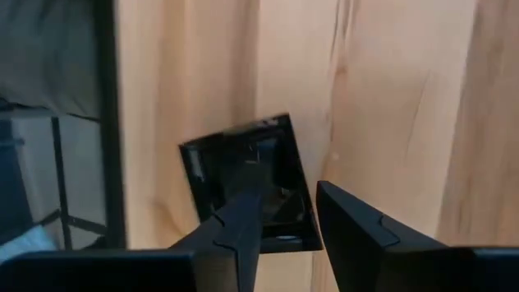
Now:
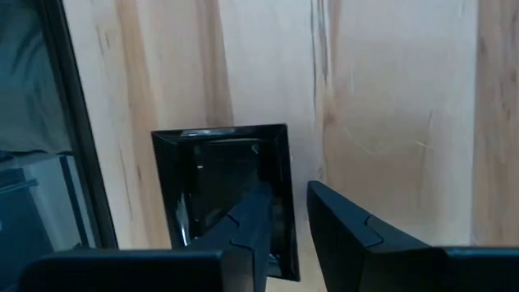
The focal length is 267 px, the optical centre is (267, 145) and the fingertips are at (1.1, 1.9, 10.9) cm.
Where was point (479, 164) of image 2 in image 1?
[462, 122]
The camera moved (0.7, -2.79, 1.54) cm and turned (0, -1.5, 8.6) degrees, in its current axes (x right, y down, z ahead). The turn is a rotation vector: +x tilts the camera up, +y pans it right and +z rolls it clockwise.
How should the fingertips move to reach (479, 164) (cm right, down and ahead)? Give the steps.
In image 1: (462, 122)
Lens distortion: small
Without the rotation = (462, 122) rotated by (0, 1.5, -8.6) degrees = (467, 92)
Parallax in y = 92 - 164 = -72 px
Pixels from centre = 92 - 145 = -53 px
Depth = (focal length * move down - pixels from centre * move ahead) / parallax = (267 * (-2.79) - (-53) * 1.54) / (-72) = (-744.93 - (-81.62)) / (-72) = -663.31 / (-72) = 9.2 cm
Right of the camera = (x - centre x) * depth / focal length = (479 - 267) * 9.2 / 267 = 7.3 cm
Down from the camera = (y - centre y) * depth / focal length = (164 - 145) * 9.2 / 267 = 0.7 cm
From the fingertips = (right, down, depth) - fingertips = (7.3, 0.7, 9.2) - (1.1, 1.9, 10.9) = (6.2, -1.2, -1.7) cm
Between the fingers? no
